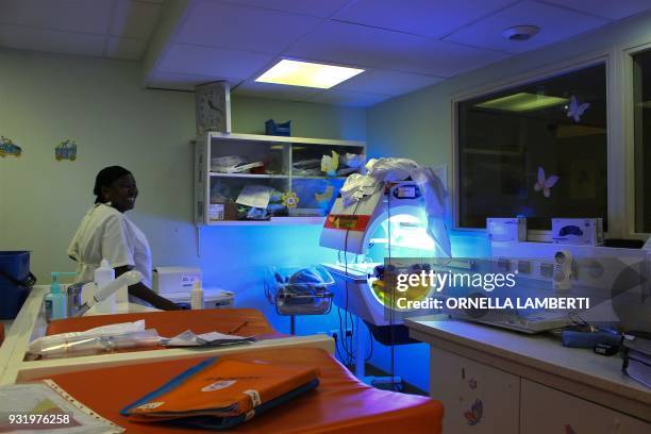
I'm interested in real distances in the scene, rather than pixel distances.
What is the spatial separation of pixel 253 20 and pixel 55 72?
1823 millimetres

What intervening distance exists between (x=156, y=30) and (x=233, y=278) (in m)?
1.86

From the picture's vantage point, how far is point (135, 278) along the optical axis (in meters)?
1.78

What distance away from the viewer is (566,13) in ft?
7.46

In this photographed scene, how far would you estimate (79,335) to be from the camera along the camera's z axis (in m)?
1.25

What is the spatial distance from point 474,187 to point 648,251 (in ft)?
4.59

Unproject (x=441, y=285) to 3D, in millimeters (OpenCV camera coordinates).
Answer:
(665, 391, 2854)

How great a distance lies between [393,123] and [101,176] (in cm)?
225

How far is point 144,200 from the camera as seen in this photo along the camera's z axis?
3.65 metres

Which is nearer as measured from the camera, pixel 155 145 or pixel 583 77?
pixel 583 77

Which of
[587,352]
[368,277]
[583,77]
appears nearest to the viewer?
[587,352]

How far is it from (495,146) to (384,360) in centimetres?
198

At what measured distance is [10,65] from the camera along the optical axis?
330 cm

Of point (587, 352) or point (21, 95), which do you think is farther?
point (21, 95)

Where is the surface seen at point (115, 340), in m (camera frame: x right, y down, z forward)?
(-0.52, 0.31, 1.24)

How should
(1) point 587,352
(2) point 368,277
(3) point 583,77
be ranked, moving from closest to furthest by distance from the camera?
(1) point 587,352 → (3) point 583,77 → (2) point 368,277

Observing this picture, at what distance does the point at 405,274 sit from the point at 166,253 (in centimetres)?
180

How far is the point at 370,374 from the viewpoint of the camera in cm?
415

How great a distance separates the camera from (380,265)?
3.26m

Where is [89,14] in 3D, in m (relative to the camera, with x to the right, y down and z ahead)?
(-1.33, -1.14, 2.82)

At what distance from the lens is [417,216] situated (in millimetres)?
3262

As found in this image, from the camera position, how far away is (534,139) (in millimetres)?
2871
